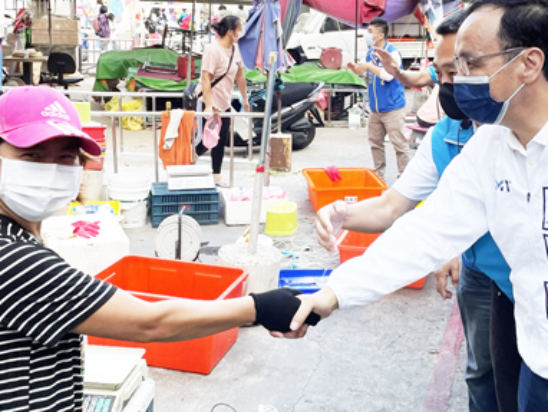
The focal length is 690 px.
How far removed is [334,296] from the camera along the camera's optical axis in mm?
2420

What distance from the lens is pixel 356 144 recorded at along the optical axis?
1162 cm

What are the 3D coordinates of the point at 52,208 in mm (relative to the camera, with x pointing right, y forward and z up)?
(-608, 2002, -3)

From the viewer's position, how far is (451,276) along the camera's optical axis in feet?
12.2

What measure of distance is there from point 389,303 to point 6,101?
13.4 feet

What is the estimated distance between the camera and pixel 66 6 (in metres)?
27.2

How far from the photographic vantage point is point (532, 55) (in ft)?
6.34

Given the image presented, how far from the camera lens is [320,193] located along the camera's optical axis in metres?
7.35

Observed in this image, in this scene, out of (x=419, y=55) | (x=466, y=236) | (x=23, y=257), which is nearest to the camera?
(x=23, y=257)

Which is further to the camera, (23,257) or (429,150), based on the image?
(429,150)

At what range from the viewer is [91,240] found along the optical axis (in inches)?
224

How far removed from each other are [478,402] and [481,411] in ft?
0.15

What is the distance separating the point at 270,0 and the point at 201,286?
2.74 meters

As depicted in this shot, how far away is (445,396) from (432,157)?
166 centimetres

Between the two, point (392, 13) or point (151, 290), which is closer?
point (151, 290)

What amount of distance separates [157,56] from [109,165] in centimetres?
497

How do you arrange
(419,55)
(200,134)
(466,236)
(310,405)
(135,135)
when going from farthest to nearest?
(419,55)
(135,135)
(200,134)
(310,405)
(466,236)

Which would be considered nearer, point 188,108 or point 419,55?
point 188,108

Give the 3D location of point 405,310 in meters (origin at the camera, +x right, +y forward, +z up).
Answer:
(1.03, 5.39, -0.82)

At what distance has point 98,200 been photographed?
25.9ft

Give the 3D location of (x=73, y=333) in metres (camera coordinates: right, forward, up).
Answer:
(-0.52, 1.94, -0.33)

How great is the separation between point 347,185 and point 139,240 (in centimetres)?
230

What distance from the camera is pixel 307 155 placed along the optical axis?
35.1 ft
